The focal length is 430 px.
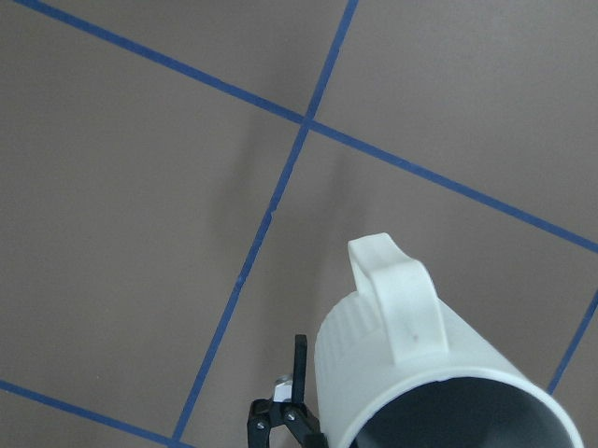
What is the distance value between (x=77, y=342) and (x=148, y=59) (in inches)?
12.42

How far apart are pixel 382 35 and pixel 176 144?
0.800 ft

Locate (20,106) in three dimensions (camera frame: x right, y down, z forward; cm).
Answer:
(-28.7, -12.3, 44.4)

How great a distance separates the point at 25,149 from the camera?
450 millimetres

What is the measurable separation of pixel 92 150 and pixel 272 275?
0.231 m

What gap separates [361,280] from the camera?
0.202m

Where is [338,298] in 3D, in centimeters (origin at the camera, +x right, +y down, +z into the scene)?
(4.4, 8.1, 49.0)

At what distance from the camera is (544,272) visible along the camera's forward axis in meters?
0.498

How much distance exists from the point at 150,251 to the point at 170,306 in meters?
0.065

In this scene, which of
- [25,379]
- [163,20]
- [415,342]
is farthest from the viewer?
[25,379]

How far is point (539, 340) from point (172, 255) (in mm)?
434

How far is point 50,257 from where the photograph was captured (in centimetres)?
46.7

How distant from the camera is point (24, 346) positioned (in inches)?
18.83

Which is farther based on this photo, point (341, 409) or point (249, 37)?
point (249, 37)

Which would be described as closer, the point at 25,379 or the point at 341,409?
the point at 341,409

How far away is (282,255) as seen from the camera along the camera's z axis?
48.0 cm

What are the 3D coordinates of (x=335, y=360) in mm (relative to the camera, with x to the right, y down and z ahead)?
(15, 56, 181)

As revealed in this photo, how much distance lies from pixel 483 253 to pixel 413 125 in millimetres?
165

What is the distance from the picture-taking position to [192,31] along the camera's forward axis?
1.452ft

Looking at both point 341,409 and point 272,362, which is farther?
point 272,362

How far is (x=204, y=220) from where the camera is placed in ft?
1.542

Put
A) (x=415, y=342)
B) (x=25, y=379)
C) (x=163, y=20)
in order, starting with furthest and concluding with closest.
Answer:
(x=25, y=379), (x=163, y=20), (x=415, y=342)

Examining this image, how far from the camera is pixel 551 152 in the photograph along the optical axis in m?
0.479
